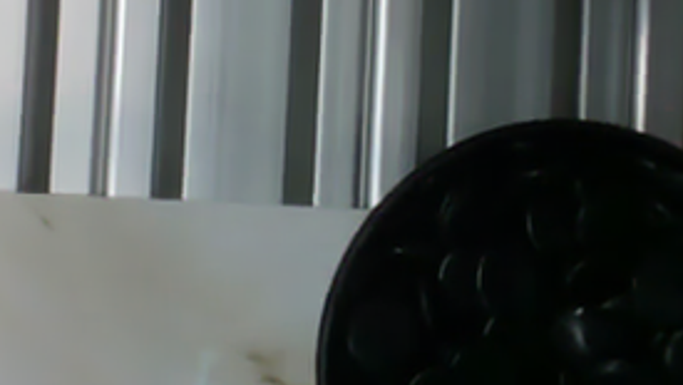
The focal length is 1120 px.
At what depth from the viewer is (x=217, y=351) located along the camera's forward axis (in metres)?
0.338

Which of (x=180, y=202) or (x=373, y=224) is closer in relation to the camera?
(x=373, y=224)

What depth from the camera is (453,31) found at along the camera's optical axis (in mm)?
338

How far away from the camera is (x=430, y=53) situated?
338mm

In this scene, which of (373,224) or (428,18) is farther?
(428,18)

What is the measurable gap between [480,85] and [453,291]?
0.231ft

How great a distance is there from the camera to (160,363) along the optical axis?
338mm

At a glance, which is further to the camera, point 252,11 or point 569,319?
point 252,11

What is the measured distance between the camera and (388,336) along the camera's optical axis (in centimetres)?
29.9

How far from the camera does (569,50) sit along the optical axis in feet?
1.113

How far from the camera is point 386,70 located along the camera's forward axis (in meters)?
0.338

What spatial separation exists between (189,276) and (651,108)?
14.8 centimetres

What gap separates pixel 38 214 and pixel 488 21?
0.483 ft

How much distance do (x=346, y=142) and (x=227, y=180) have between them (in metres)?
0.038

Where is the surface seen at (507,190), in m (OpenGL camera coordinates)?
(0.045, 0.001, -0.301)

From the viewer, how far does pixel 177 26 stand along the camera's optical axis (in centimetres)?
33.6

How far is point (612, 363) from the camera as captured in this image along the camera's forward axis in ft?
0.999

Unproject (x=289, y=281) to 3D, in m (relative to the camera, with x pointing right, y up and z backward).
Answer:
(-0.016, -0.027, -0.338)

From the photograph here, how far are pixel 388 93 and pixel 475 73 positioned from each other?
2.7 cm

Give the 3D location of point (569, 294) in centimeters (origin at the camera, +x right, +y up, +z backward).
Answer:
(6.1, -2.7, -30.5)

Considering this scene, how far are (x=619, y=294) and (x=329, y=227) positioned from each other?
87mm
